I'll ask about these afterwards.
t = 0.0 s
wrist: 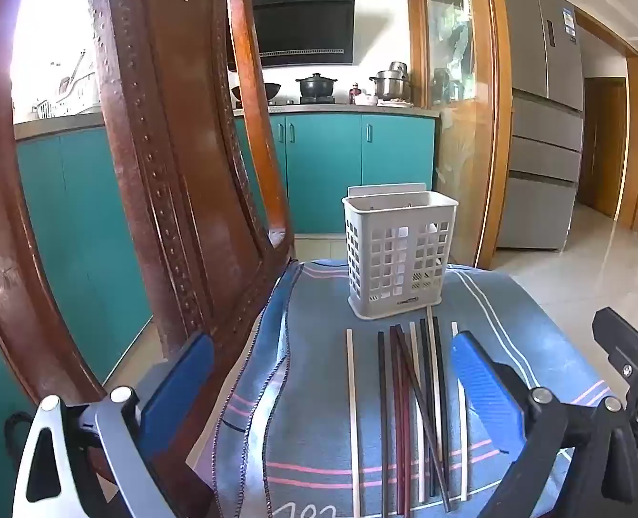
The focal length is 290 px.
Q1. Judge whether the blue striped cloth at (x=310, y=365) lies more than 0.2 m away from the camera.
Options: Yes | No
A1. Yes

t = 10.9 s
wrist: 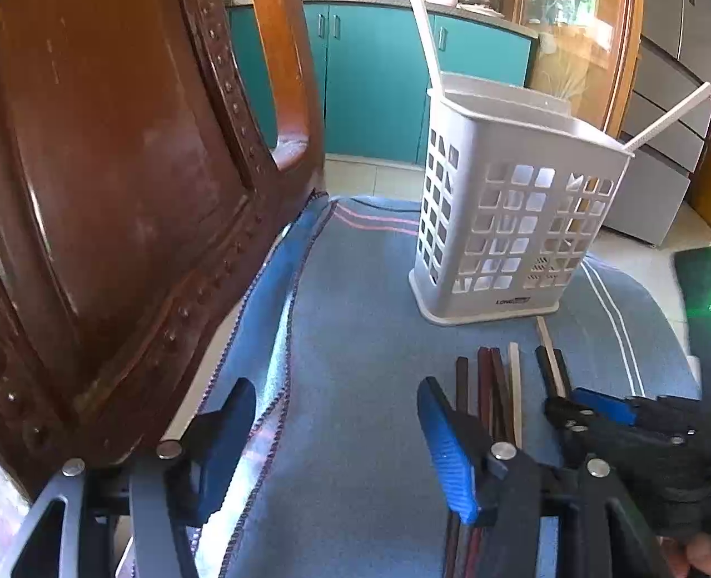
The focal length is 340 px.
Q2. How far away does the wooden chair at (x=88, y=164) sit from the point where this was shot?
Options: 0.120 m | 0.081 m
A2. 0.081 m

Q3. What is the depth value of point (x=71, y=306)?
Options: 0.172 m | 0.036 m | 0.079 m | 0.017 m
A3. 0.079 m

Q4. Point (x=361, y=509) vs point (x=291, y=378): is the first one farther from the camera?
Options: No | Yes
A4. No

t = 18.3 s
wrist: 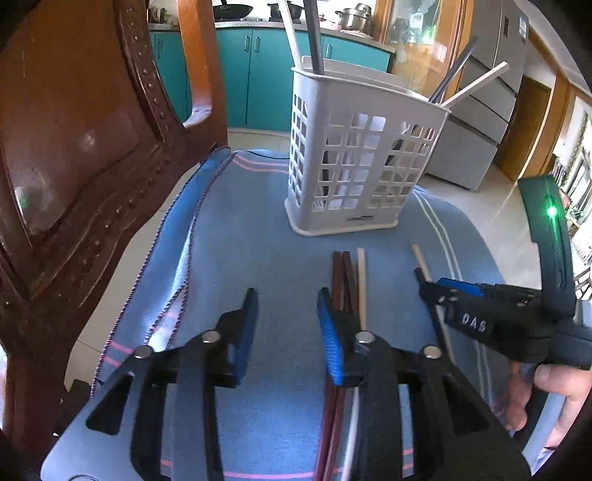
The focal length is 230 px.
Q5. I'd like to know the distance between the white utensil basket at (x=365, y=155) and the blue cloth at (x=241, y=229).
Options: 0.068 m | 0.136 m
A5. 0.136 m

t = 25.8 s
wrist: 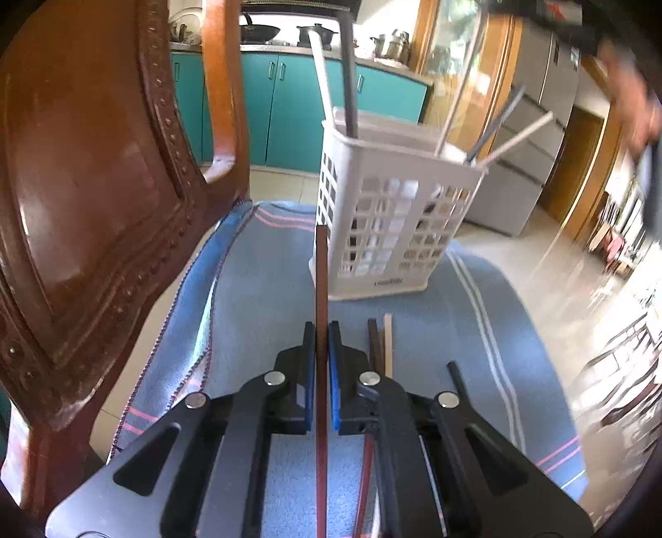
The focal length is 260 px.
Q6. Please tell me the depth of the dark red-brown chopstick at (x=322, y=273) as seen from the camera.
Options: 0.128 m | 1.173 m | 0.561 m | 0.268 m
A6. 0.128 m

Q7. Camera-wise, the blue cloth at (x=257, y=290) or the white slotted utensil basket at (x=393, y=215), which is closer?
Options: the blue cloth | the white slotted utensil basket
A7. the white slotted utensil basket

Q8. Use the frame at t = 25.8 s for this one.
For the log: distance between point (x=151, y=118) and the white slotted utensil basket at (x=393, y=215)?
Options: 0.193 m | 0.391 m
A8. 0.193 m

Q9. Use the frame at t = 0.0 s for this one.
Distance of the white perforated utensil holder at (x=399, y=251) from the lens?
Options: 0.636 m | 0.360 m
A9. 0.360 m

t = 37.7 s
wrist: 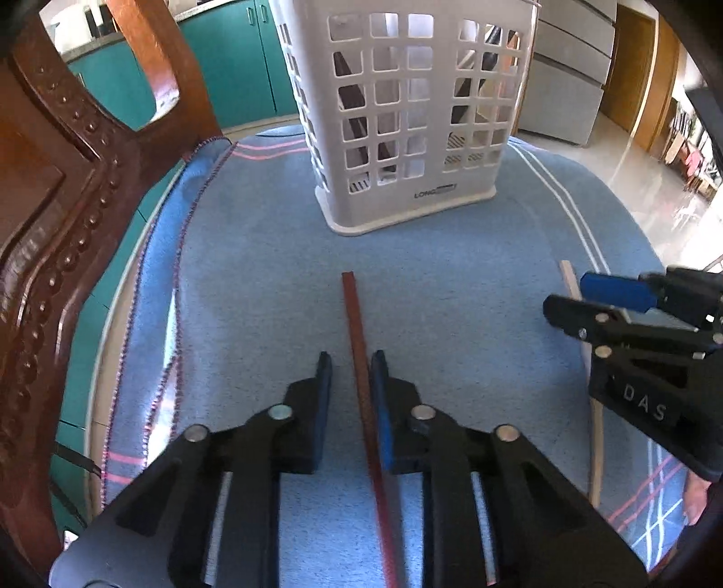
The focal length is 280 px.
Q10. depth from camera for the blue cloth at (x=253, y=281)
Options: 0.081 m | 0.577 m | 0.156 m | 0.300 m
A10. 0.156 m

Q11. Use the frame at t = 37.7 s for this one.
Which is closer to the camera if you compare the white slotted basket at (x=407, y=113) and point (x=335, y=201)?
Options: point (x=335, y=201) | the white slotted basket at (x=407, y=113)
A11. the white slotted basket at (x=407, y=113)

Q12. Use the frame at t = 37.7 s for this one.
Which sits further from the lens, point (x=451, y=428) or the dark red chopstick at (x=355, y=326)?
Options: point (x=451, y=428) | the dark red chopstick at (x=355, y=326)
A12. the dark red chopstick at (x=355, y=326)

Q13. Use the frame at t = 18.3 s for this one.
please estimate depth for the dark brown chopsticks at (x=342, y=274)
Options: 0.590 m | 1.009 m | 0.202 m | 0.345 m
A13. 0.202 m

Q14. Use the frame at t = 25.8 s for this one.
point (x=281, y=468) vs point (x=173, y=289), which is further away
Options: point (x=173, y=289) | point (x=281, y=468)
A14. point (x=173, y=289)

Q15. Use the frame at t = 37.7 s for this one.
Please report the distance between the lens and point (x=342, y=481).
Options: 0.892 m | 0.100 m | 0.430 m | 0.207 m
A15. 0.100 m

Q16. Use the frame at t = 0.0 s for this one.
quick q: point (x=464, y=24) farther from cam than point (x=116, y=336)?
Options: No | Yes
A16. Yes

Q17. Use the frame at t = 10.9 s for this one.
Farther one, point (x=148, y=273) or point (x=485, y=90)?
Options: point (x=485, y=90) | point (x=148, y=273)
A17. point (x=485, y=90)

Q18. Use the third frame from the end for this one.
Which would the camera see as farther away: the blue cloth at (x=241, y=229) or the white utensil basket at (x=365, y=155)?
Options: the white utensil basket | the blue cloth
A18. the blue cloth

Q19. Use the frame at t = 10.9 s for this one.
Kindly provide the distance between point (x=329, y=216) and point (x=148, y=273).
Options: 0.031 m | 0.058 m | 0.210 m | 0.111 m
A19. 0.210 m

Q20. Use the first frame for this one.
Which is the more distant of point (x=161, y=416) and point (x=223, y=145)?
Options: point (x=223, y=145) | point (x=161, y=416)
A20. point (x=223, y=145)

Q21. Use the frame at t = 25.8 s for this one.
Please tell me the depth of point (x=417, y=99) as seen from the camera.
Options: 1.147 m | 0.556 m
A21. 1.147 m

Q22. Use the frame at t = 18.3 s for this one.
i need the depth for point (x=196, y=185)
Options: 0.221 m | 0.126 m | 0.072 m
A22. 0.221 m

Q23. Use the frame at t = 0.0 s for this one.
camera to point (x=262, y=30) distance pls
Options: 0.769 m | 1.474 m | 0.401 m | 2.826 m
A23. 1.474 m

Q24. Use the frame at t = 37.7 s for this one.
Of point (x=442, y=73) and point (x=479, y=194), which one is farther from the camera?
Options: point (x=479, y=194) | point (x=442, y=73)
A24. point (x=479, y=194)

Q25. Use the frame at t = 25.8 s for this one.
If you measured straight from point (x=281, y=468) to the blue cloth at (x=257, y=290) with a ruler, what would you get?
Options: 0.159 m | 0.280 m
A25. 0.159 m

